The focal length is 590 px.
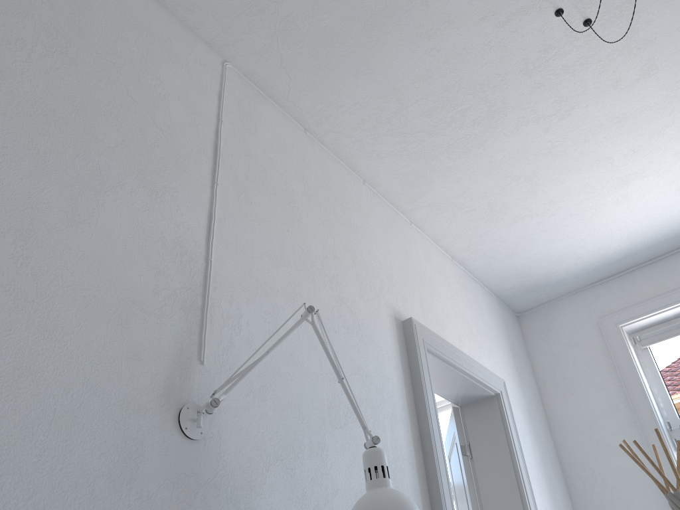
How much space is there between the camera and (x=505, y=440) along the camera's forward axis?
3.00m

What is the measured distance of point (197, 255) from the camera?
175 centimetres

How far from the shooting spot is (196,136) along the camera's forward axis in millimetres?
2006

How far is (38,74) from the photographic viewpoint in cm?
155

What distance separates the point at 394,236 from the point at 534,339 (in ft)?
5.29

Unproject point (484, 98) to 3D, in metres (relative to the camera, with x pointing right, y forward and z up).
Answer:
(0.65, 2.64, 0.72)

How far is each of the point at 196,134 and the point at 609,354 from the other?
2.92 metres

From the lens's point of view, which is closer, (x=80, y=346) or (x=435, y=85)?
(x=80, y=346)

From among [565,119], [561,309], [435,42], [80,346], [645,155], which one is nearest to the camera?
[80,346]

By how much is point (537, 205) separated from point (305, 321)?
1.79 metres

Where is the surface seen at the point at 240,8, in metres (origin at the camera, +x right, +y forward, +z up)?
(-0.37, 2.22, 0.94)

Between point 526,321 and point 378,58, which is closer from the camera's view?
point 378,58

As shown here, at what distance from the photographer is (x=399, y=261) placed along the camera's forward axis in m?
2.94

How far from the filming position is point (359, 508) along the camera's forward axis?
58.7 inches

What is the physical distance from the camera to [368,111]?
8.70 ft

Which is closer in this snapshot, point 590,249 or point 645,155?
point 645,155

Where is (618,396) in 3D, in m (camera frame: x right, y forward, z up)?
(1.67, 3.53, -0.82)

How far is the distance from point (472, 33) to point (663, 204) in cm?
172

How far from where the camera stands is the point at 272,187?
2.26 metres

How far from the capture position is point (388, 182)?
9.93 feet

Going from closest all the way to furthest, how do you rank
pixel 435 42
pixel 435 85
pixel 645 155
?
pixel 435 42, pixel 435 85, pixel 645 155

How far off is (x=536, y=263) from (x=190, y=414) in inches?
110

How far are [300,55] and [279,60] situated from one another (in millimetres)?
89
